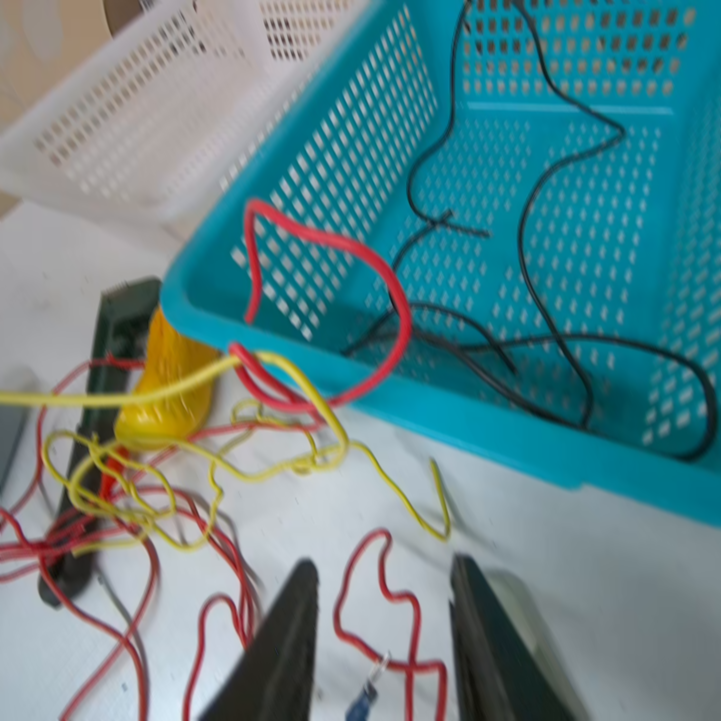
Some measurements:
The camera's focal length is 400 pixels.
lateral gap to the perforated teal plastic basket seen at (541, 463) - right by 2 inches
